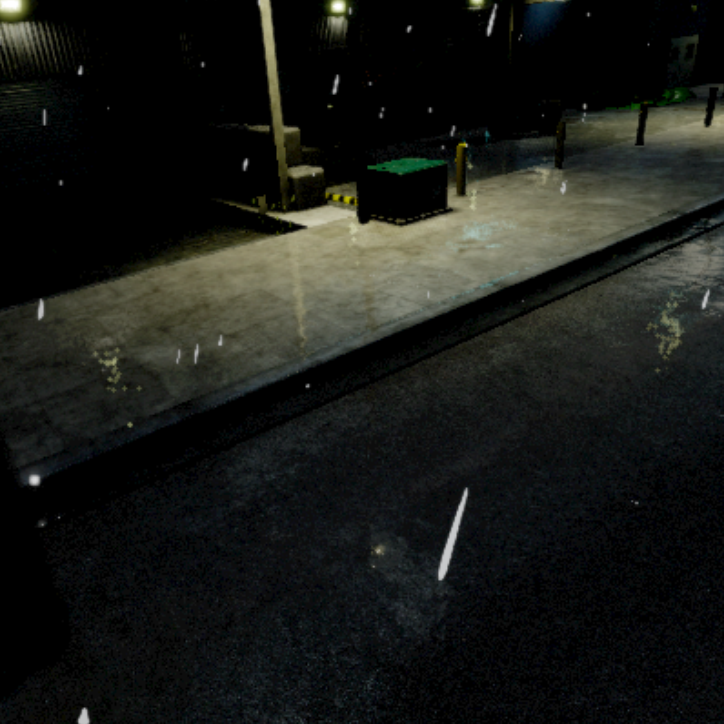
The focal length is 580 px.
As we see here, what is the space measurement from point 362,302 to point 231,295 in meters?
2.19

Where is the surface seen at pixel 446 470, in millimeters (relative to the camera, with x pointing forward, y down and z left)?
(5598, 996, -747)

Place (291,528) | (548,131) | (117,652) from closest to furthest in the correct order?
(117,652) < (291,528) < (548,131)

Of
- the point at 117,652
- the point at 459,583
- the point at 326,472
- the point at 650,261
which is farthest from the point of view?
the point at 650,261

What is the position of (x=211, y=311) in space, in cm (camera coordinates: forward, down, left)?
(861, -76, 231)

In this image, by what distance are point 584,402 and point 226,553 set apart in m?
4.03

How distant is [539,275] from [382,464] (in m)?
4.85

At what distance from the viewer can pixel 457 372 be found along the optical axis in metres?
7.21

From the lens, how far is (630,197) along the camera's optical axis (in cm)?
1294

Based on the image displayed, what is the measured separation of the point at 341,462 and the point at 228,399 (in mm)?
1495

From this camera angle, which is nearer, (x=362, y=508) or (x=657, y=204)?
(x=362, y=508)

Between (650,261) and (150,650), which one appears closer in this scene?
(150,650)

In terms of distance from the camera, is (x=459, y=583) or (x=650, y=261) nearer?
(x=459, y=583)

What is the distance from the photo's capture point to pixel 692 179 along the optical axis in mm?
13997

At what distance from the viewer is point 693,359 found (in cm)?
725

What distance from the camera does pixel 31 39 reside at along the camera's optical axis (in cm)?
1469

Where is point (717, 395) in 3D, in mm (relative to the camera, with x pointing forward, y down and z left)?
(6550, 331, -3621)

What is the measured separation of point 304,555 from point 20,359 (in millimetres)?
5286

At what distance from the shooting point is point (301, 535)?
490 centimetres

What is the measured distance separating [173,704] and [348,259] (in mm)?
7945

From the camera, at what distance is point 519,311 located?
8.50 m

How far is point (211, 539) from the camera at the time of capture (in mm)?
4876

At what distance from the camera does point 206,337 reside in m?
7.81
